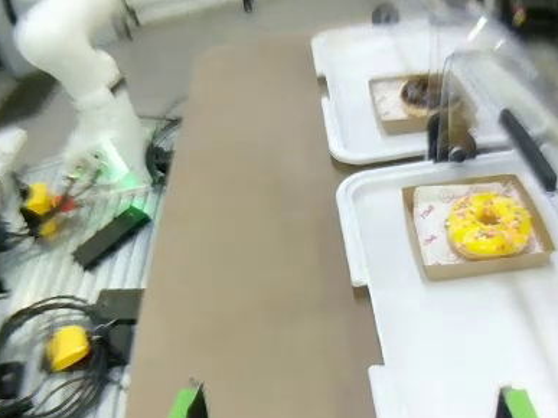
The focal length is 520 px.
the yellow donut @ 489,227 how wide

The real width of the yellow donut @ 489,227 is roughly 9.0 cm.

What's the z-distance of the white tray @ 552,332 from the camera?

Looking through the camera, the white tray @ 552,332 is about 46.2 cm away.

